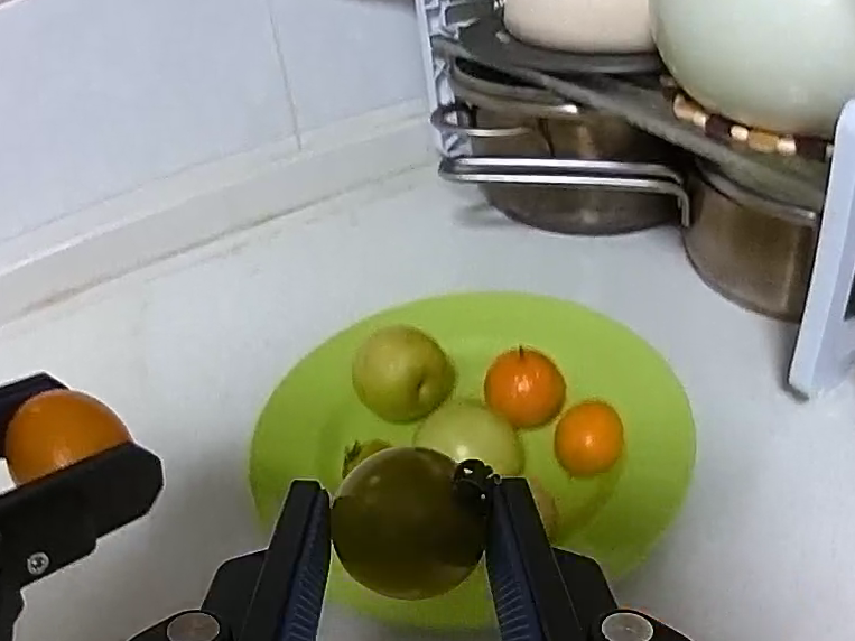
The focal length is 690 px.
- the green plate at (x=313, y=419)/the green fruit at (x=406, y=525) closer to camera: The green fruit.
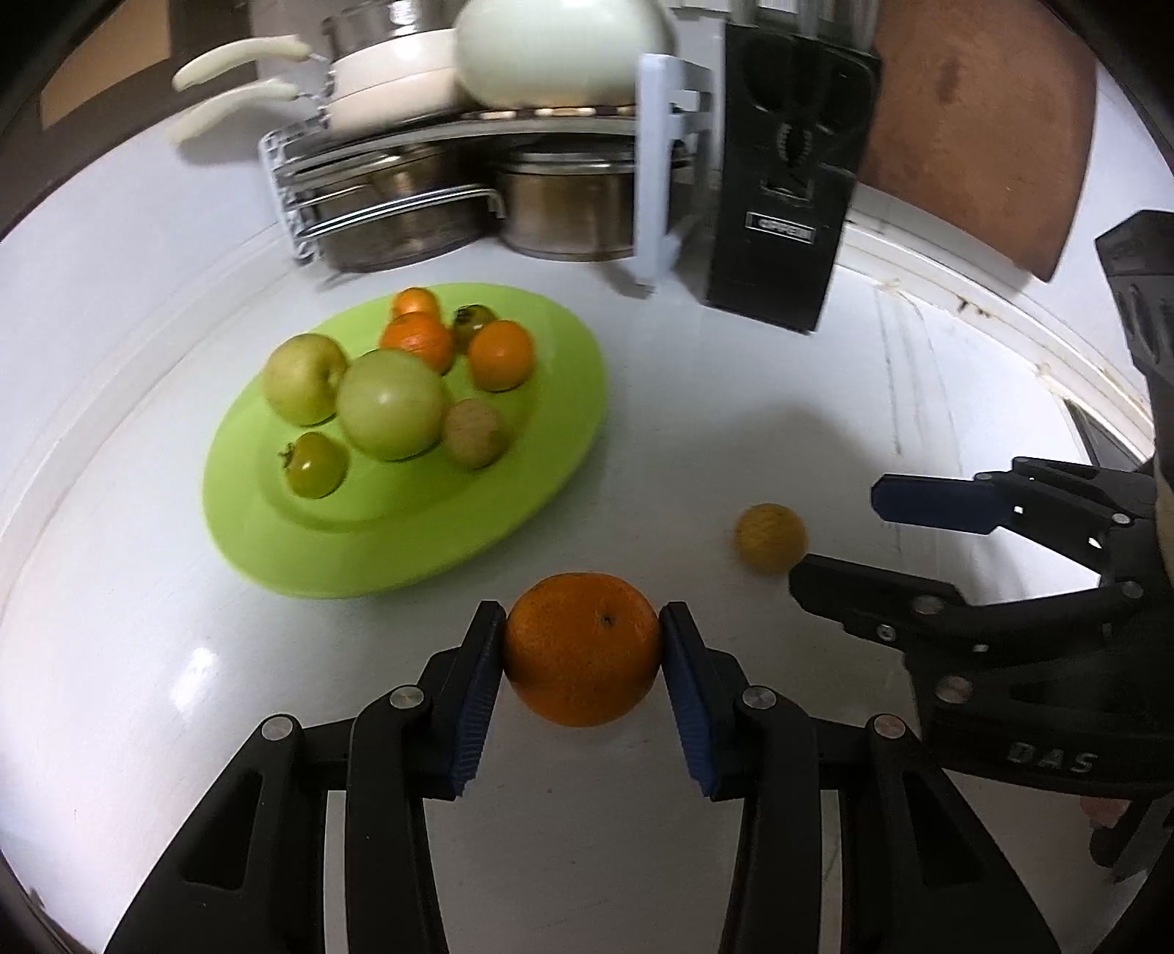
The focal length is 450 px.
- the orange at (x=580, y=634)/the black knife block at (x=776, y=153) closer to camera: The orange.
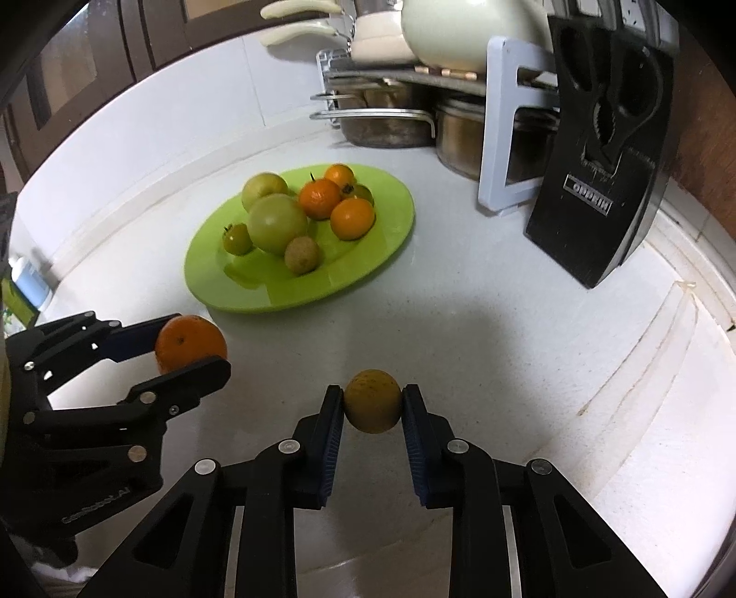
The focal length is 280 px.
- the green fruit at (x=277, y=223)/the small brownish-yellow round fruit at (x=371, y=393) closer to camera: The small brownish-yellow round fruit.
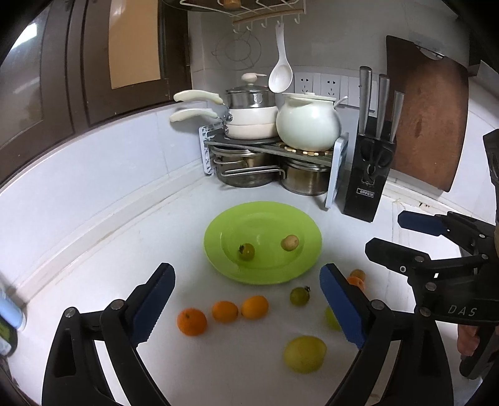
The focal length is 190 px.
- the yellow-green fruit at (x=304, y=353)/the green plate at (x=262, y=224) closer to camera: The yellow-green fruit.
